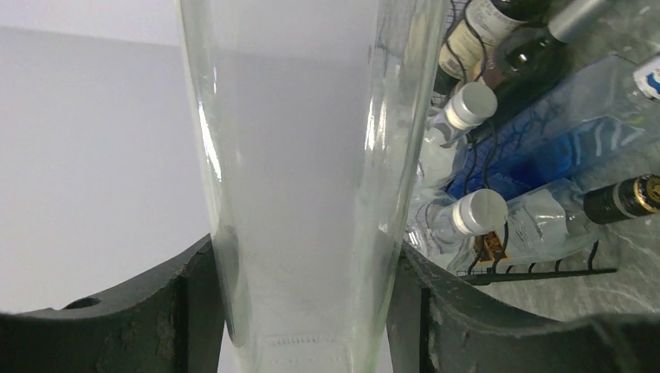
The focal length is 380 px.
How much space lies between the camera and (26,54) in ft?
2.208

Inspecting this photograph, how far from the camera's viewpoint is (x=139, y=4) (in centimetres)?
66.2

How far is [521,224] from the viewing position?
0.342 metres

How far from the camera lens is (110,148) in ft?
2.079

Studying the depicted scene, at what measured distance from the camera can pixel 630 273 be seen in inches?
13.00

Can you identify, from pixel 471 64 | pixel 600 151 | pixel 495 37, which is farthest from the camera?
pixel 471 64

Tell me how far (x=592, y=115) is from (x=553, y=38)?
114 millimetres

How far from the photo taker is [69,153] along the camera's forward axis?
0.615 metres

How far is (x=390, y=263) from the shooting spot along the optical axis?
0.364ft

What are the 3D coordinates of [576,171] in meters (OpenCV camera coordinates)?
(0.238, -0.014, 0.361)

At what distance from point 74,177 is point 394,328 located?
64.7 centimetres

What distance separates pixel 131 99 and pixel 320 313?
705mm

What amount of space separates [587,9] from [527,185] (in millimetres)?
169

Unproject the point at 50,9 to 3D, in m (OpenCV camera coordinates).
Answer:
(-0.495, -0.315, 0.658)

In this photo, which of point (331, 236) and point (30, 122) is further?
point (30, 122)

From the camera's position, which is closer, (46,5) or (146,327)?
(146,327)

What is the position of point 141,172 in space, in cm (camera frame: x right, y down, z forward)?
(-31.9, -2.3, 62.9)

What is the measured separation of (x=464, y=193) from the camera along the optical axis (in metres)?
0.413

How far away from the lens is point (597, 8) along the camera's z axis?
0.322 meters

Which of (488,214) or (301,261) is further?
(488,214)

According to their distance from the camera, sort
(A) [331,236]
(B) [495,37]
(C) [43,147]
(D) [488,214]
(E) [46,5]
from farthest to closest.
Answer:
(E) [46,5] > (C) [43,147] > (B) [495,37] > (D) [488,214] > (A) [331,236]

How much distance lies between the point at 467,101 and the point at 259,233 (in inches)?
10.33

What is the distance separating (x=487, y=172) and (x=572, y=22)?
159 mm
